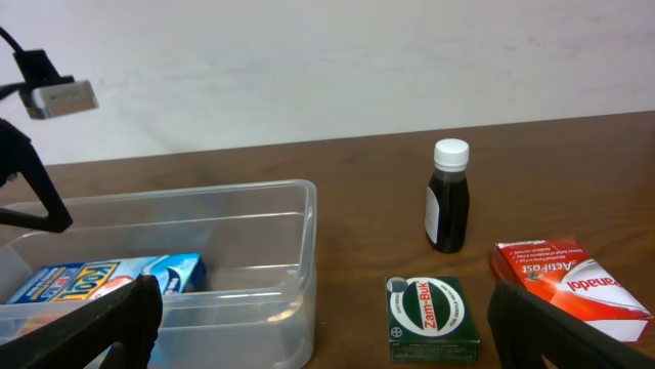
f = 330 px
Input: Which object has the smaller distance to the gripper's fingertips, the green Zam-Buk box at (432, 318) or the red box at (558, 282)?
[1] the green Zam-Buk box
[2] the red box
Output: 1
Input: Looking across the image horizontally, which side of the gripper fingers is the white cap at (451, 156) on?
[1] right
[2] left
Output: 1
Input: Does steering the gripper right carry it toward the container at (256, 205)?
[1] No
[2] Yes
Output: 1
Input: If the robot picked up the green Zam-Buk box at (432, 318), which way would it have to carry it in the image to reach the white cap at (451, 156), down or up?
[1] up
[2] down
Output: 1
